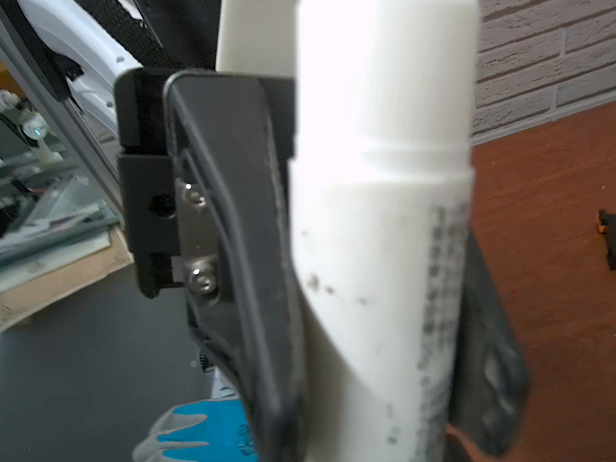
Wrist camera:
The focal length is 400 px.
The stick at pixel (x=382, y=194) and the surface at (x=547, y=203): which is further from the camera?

surface at (x=547, y=203)

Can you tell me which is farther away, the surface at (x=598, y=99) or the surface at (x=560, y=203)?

surface at (x=598, y=99)

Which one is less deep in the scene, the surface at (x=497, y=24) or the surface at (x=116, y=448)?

surface at (x=116, y=448)

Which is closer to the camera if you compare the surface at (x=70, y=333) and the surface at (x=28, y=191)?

surface at (x=70, y=333)

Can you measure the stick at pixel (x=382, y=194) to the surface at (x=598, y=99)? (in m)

0.865

